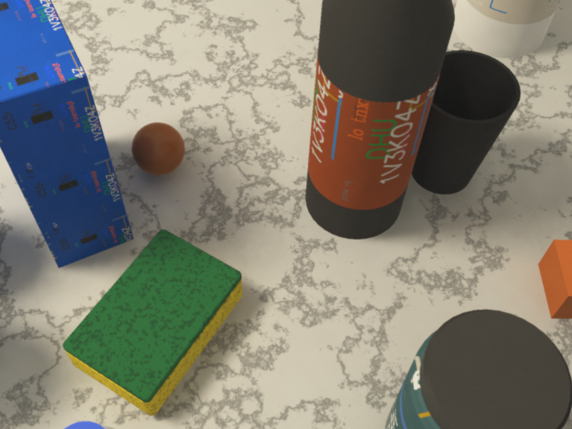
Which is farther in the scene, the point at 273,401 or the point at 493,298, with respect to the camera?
the point at 493,298

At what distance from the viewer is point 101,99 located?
60.3 cm

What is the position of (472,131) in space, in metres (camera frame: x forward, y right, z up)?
(0.479, 0.128, 0.057)

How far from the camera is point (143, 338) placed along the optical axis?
446 mm

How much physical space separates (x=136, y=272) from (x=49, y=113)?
129 millimetres

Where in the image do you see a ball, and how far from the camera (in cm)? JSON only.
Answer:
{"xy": [158, 148], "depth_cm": 52.8}

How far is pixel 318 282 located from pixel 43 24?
0.825 feet

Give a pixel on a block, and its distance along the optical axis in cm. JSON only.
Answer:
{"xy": [564, 278], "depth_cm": 47.6}

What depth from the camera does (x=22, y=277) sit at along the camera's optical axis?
50.4cm

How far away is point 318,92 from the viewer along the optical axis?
0.437 meters

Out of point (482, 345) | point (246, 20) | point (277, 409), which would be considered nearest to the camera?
point (482, 345)

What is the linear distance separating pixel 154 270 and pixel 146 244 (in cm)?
5.3

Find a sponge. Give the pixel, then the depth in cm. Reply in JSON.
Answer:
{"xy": [155, 321], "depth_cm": 45.3}

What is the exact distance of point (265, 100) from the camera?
0.608 m

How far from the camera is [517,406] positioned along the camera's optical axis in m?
0.336

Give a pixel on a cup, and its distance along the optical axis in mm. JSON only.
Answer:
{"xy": [458, 138], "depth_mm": 488}

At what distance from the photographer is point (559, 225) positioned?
543 mm

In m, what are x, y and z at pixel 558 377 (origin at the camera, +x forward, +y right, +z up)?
(0.345, 0.134, -0.081)

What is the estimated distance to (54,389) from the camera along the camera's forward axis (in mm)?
459

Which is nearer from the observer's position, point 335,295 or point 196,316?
point 196,316

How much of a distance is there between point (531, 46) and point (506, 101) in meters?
0.169
